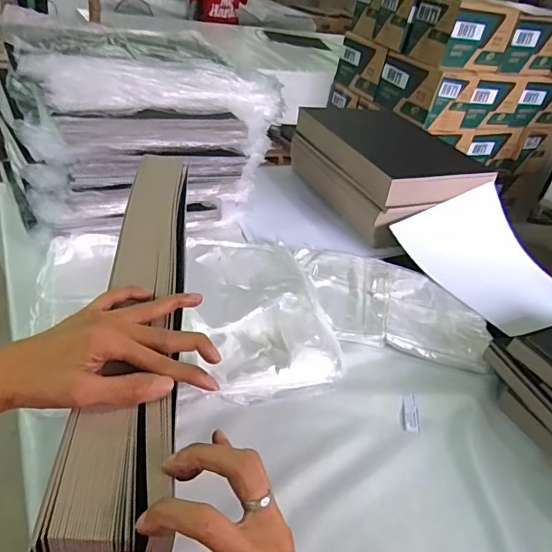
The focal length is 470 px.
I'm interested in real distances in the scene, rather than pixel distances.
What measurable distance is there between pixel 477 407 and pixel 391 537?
0.34 meters

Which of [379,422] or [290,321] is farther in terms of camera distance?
[290,321]

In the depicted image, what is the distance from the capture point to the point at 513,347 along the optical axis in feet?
2.92

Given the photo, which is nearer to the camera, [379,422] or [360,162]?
[379,422]

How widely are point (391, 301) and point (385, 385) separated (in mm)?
234

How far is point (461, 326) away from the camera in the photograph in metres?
1.05

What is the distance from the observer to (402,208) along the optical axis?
1.26 metres

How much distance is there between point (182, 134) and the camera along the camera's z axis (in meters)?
1.00

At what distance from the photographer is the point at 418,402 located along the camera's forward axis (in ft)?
2.87

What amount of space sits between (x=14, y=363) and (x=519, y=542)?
0.71m

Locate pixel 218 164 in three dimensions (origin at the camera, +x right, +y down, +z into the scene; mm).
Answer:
(-134, -261, 1105)

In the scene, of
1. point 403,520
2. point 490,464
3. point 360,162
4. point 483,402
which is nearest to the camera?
point 403,520

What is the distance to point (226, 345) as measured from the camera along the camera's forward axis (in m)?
0.91

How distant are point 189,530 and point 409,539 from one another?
0.54m

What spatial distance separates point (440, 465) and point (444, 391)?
0.17m

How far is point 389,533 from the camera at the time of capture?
2.188ft

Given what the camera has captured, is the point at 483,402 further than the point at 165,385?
Yes

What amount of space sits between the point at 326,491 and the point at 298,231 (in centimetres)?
84.3

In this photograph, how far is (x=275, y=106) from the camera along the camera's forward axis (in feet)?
3.79

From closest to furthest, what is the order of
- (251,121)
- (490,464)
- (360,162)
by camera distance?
(490,464)
(251,121)
(360,162)

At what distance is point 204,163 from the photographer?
1081 millimetres

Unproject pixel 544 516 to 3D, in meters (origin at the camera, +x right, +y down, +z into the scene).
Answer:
(0.419, 0.376, 0.737)

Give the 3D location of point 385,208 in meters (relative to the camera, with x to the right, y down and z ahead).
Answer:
(0.290, -0.179, 1.246)
